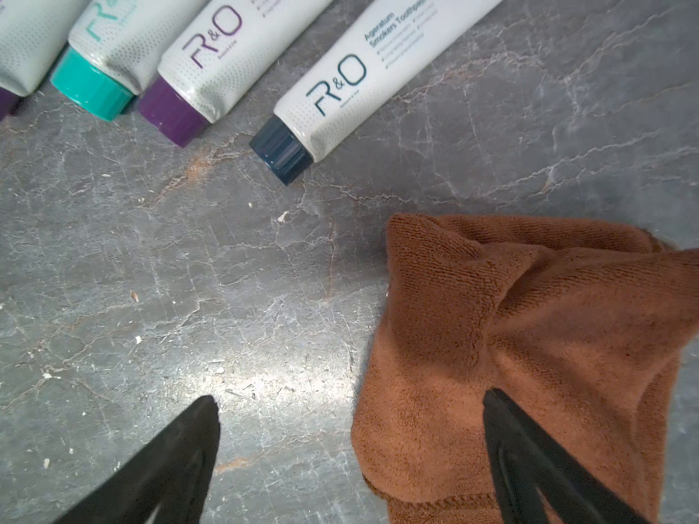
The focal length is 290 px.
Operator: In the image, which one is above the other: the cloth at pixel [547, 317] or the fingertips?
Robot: the cloth at pixel [547, 317]
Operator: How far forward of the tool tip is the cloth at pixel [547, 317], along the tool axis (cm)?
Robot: 4.2 cm
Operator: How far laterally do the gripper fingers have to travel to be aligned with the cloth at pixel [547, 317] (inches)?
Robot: right: 3.4 in
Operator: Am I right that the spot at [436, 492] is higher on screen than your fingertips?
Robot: no
